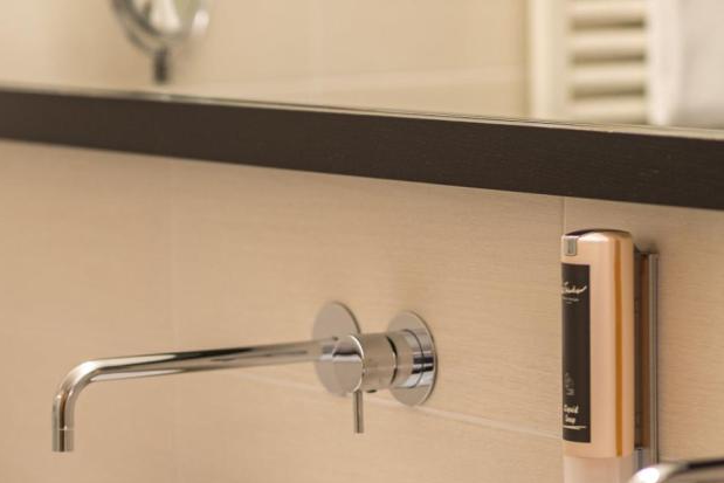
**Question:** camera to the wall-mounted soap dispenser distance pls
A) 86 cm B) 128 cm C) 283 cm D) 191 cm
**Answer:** D

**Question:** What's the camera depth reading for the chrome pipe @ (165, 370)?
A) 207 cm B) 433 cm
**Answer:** A

